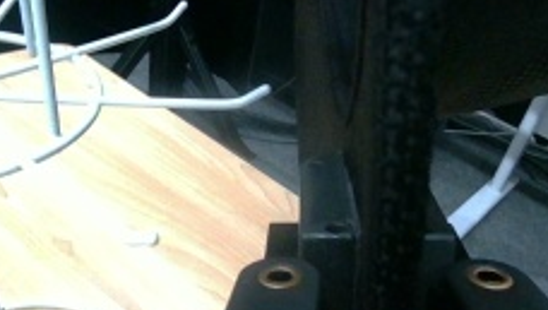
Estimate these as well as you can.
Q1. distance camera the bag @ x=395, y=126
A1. 0.05 metres.

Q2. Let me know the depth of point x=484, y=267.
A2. 0.07 metres.

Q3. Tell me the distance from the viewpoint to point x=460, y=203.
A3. 1.62 metres.

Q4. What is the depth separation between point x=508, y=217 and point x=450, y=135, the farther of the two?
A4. 0.37 metres.

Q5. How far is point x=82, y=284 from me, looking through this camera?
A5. 0.37 metres.

